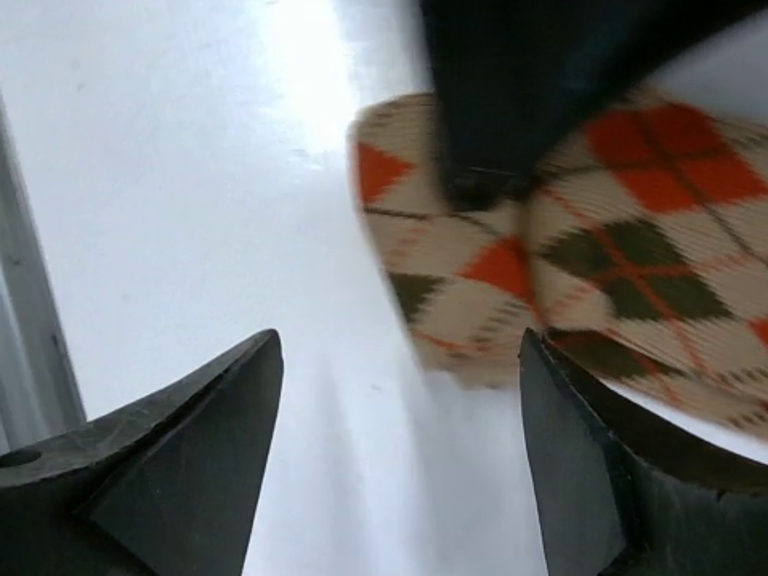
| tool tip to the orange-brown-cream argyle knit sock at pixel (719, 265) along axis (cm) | 3.7 |
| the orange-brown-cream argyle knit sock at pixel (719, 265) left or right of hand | right |
